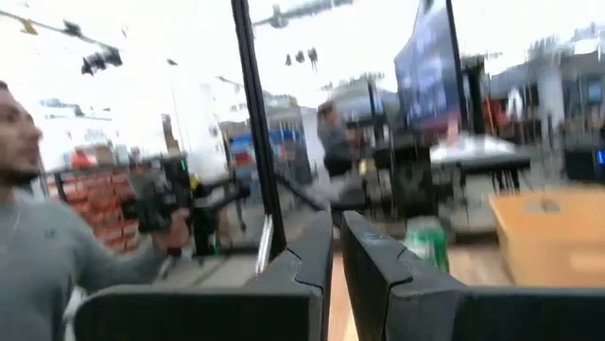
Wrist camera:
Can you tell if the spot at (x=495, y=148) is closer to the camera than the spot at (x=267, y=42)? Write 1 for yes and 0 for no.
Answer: 1
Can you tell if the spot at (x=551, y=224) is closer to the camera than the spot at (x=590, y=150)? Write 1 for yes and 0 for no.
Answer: 1
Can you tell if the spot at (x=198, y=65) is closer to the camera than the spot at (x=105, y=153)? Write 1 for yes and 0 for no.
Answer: 0
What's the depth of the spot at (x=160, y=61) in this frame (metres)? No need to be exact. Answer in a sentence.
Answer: The z-distance from the camera to the spot at (x=160, y=61) is 4.0 m.
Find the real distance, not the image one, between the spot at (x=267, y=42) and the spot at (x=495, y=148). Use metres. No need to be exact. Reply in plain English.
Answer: Straight-line distance, the spot at (x=267, y=42) to the spot at (x=495, y=148): 4.0 m.
